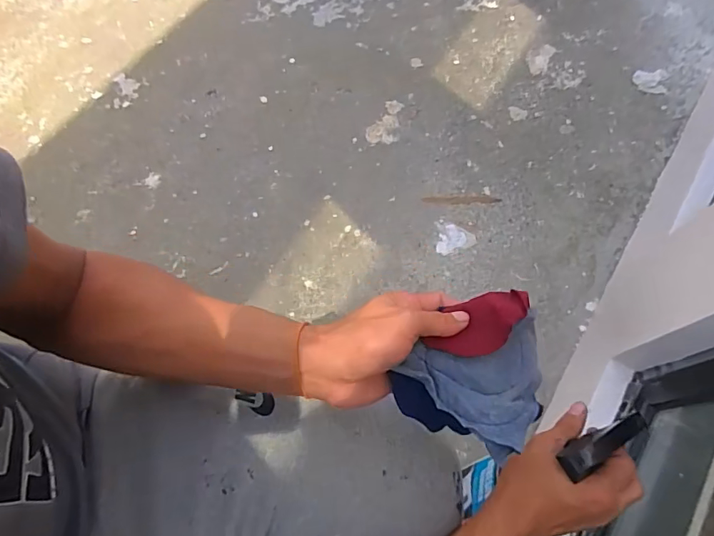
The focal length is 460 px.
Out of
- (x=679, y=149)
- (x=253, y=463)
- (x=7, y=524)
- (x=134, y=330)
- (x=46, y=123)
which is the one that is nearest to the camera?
(x=7, y=524)

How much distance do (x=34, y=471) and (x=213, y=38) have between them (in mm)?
998

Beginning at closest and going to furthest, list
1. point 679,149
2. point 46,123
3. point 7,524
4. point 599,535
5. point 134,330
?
point 7,524 → point 134,330 → point 599,535 → point 679,149 → point 46,123

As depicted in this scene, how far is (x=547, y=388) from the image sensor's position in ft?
2.388

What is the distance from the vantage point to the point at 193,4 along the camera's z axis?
3.547 ft

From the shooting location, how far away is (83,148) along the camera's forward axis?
963 millimetres

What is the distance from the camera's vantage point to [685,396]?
47.6cm

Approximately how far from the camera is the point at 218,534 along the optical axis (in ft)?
1.200

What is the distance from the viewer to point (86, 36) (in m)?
1.069

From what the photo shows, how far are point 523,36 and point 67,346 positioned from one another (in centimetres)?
104.0

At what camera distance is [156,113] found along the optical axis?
0.965 m

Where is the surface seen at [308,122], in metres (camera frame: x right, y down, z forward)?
(-0.099, -0.297, 0.945)

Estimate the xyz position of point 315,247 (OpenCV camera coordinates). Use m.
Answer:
(-0.074, -0.037, 0.840)

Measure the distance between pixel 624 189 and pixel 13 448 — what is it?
3.101 feet

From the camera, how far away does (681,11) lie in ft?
3.350

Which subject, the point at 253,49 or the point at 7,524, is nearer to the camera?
the point at 7,524

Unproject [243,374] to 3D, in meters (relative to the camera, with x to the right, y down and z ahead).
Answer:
(-0.083, 0.077, 0.339)

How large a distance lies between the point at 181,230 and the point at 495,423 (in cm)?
69.9

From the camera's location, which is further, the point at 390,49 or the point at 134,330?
the point at 390,49

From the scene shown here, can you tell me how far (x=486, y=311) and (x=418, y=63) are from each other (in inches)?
30.90

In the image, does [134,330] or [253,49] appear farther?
[253,49]

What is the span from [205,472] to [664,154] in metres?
0.961

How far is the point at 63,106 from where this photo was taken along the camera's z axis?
3.261ft
